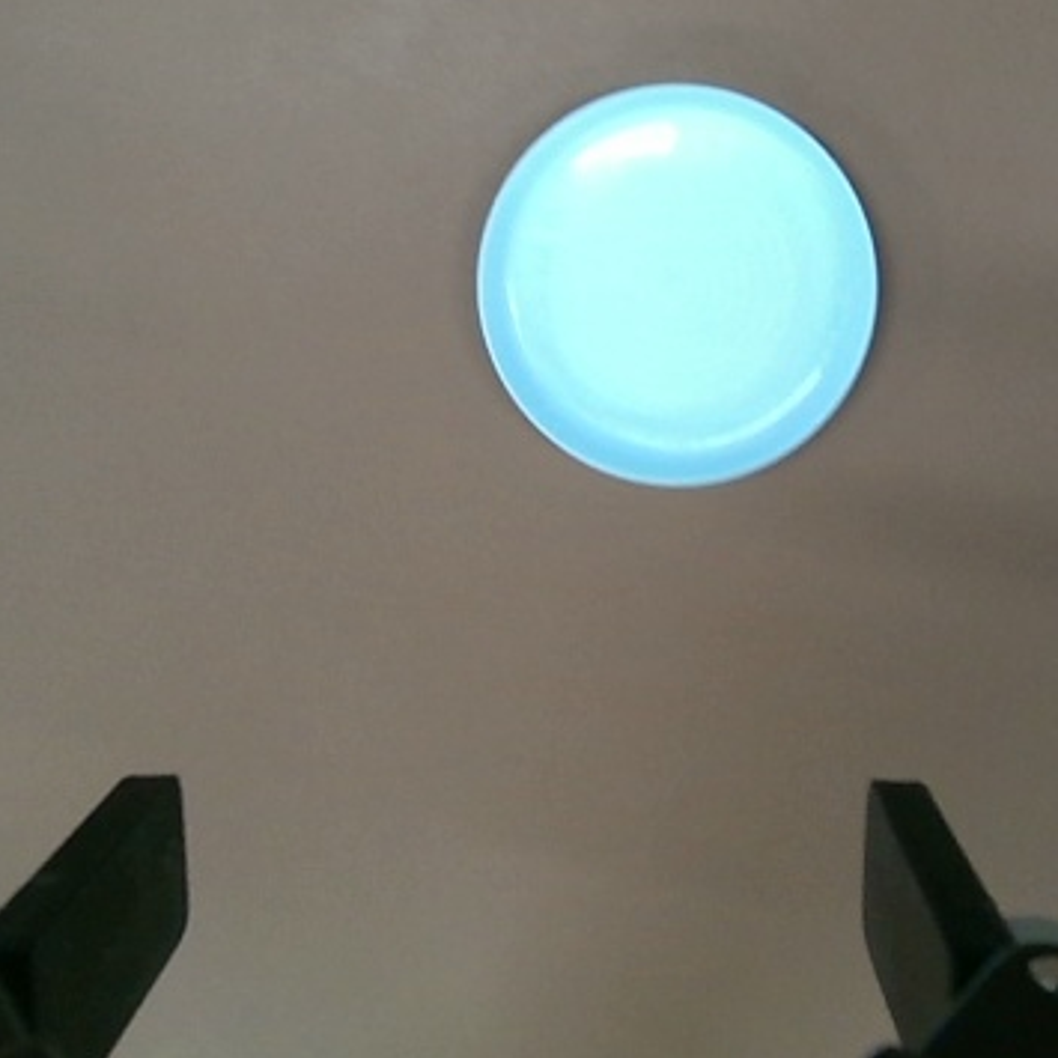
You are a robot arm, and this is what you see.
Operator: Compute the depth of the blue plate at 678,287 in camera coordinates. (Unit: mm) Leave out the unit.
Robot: 547
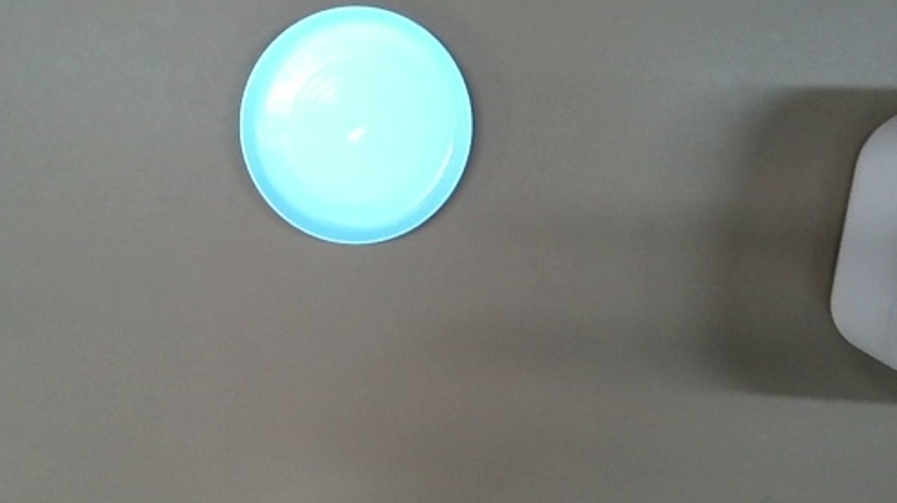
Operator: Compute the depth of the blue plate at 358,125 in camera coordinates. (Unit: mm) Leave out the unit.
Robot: 566
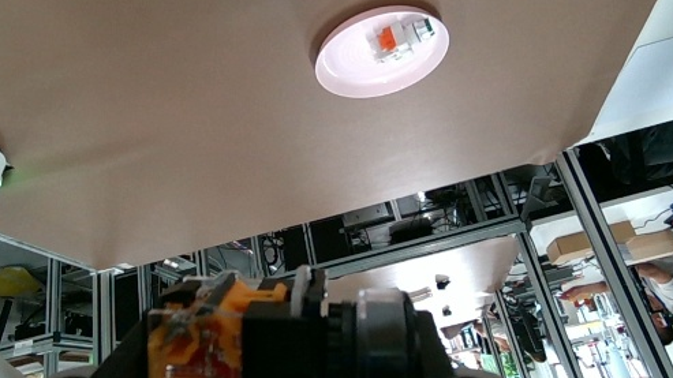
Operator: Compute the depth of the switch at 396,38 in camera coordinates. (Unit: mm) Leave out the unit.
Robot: 664
